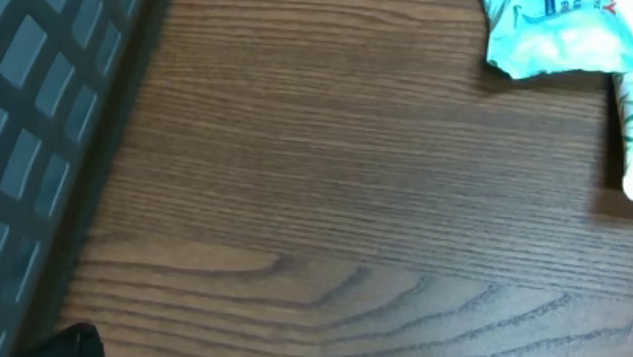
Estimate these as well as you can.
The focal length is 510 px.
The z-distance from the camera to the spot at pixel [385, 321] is twenty-three centimetres.
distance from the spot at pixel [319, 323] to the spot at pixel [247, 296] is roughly four centimetres
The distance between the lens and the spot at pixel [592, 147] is twenty-four centimetres.
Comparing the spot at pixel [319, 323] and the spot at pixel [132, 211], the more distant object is the spot at pixel [132, 211].
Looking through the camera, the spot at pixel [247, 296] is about twenty-five centimetres away.
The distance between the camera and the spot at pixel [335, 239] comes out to twenty-five centimetres.
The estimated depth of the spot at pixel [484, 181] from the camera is twenty-five centimetres.
